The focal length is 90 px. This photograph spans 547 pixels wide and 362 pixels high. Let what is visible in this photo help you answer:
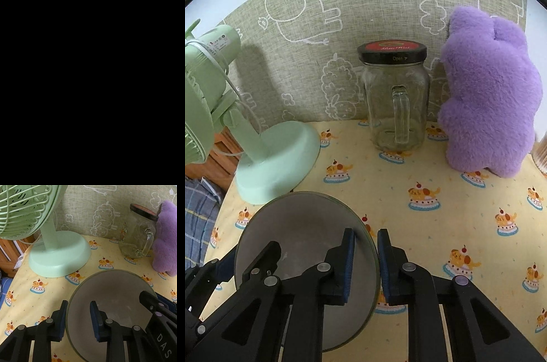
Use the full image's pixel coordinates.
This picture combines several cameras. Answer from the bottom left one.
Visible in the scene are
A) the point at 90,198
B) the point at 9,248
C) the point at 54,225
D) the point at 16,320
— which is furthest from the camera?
the point at 9,248

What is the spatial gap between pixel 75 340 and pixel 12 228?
0.14 meters

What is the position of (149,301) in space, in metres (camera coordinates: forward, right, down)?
(0.094, 0.076, 0.032)

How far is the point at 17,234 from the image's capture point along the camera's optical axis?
0.310ft

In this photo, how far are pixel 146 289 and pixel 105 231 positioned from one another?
0.23 m

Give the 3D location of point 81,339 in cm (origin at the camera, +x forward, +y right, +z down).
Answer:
(9.0, -0.6, 7.7)

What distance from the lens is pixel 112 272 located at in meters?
0.13

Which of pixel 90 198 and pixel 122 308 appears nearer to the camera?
pixel 122 308

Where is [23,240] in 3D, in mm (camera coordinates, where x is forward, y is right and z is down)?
(289, -253, -134)

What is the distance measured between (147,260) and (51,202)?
28.7 centimetres

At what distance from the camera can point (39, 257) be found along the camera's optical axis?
209 millimetres

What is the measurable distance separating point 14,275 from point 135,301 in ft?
2.64

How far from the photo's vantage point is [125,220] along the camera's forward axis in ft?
0.65

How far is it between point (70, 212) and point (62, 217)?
0.106 ft

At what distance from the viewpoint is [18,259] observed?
1.046 ft

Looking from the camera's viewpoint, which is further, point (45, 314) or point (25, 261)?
point (25, 261)

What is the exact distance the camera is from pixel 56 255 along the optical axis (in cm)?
21.1

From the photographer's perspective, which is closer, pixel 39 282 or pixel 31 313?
pixel 31 313

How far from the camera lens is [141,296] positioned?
0.383 feet

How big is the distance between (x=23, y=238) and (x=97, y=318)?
5.71 inches

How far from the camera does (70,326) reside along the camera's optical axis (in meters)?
0.09

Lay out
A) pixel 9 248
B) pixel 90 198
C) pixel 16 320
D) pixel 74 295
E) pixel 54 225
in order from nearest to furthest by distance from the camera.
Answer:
pixel 74 295 → pixel 16 320 → pixel 54 225 → pixel 90 198 → pixel 9 248

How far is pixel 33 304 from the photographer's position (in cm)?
15.8
